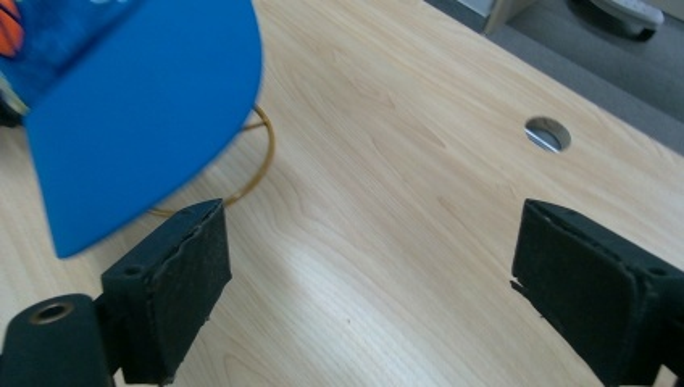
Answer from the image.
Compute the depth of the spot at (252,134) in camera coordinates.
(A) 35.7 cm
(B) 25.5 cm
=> A
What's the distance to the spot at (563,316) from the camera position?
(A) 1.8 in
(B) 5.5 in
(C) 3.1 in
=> C
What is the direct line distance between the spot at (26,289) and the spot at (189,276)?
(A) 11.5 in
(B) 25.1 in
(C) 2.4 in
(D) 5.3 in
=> A
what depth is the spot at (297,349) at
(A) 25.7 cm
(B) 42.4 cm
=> A
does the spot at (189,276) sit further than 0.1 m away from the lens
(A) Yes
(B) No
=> B
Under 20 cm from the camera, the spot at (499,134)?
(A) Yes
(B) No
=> B
